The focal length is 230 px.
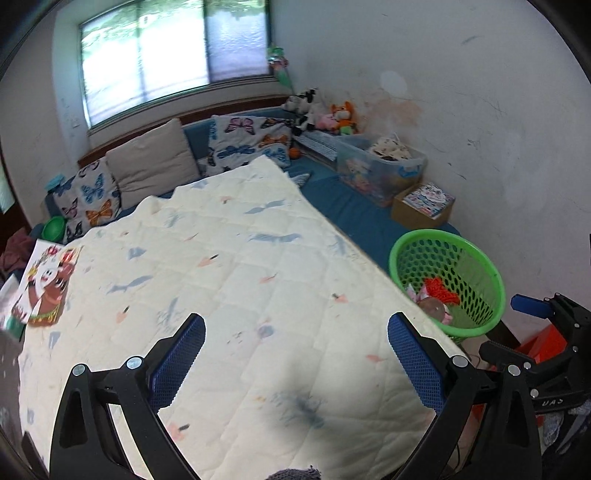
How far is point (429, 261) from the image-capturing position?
1.599 feet

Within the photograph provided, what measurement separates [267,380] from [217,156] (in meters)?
1.50

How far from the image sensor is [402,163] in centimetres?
83.2

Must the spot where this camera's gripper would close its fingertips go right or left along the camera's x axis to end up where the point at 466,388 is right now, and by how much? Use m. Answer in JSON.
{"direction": "right", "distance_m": 0.055}

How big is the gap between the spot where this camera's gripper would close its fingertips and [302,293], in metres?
0.18

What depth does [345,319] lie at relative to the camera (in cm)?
27.4

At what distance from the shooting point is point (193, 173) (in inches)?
54.79

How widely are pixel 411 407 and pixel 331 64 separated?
1.79 m

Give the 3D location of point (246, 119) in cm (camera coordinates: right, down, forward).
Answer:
(-33.6, -92.5, 138.2)

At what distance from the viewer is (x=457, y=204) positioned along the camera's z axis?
846 mm

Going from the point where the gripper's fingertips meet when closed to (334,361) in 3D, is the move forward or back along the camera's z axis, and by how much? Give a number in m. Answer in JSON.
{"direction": "forward", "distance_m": 0.104}

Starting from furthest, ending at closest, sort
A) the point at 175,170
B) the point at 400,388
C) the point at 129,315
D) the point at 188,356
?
the point at 175,170, the point at 129,315, the point at 400,388, the point at 188,356

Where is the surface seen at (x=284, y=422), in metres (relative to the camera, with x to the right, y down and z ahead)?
(-0.010, 0.174, 0.183)

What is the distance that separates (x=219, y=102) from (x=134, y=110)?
0.88m

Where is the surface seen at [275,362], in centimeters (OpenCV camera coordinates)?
(-2.2, 12.7, 23.7)

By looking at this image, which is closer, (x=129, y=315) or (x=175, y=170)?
(x=129, y=315)

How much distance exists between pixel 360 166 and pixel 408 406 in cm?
102.0

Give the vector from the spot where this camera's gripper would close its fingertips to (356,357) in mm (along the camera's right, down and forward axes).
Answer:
(71, 88, 106)

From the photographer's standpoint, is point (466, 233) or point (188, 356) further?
point (466, 233)

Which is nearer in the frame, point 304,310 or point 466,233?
point 304,310

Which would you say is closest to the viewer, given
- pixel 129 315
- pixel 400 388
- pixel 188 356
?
pixel 188 356

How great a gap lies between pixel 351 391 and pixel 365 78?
1.48 metres

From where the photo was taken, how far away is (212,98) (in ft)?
5.74

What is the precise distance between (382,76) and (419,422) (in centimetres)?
140.8

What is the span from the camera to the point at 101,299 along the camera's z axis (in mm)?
300

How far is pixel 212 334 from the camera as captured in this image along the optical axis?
26.4 centimetres

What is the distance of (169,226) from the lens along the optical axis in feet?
1.46
